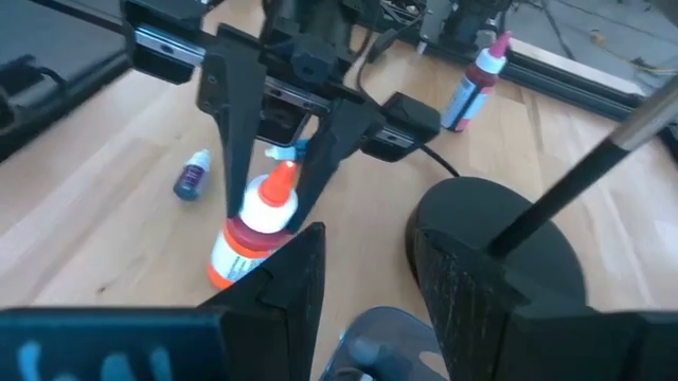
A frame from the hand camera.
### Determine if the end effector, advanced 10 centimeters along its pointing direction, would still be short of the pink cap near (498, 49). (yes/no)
Yes.

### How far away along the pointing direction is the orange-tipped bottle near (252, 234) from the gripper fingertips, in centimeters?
6.3 centimeters.

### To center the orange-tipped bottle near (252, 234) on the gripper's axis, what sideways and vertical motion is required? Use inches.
Left 2.2 inches, then down 1.1 inches.

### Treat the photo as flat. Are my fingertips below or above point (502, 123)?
Below.

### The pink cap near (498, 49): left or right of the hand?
Right.

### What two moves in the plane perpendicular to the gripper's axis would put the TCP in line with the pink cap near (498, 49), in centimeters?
Right 15.2 centimeters, then up 6.6 centimeters.

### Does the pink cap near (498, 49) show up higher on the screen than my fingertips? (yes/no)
Yes.

